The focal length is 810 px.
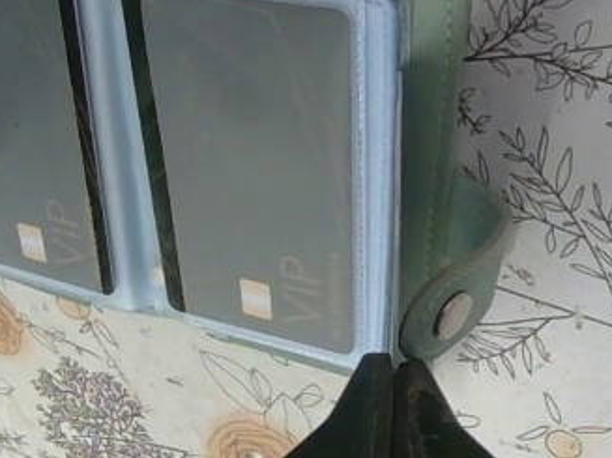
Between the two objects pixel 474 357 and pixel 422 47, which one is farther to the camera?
pixel 474 357

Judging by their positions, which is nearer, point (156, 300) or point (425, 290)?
point (425, 290)

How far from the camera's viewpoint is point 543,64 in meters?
0.156

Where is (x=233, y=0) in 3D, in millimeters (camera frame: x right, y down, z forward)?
(-14, -46, 169)

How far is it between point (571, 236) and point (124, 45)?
0.108 m

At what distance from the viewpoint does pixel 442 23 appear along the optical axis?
15.9 centimetres

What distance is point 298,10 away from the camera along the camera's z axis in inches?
6.44

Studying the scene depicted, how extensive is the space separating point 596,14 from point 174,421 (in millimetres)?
178

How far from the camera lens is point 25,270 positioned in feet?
0.780

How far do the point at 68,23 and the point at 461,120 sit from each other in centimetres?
9.2

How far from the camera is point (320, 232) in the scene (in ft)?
0.611

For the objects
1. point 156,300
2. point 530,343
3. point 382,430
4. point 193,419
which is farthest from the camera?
point 193,419

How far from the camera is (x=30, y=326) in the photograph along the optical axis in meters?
0.271

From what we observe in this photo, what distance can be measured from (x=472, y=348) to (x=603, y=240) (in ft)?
0.146

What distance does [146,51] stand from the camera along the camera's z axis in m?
0.185

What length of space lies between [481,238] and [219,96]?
0.065 m

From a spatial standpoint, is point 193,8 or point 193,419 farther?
point 193,419

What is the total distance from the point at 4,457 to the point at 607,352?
9.35 inches

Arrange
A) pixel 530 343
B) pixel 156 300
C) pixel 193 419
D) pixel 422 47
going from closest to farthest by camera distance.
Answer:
pixel 422 47, pixel 530 343, pixel 156 300, pixel 193 419

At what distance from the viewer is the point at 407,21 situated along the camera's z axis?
16.2 cm

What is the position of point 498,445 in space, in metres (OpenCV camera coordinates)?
(0.050, 0.056, 0.203)

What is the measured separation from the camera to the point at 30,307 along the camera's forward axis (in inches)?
10.52

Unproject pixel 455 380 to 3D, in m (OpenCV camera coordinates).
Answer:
(0.038, 0.038, 0.200)
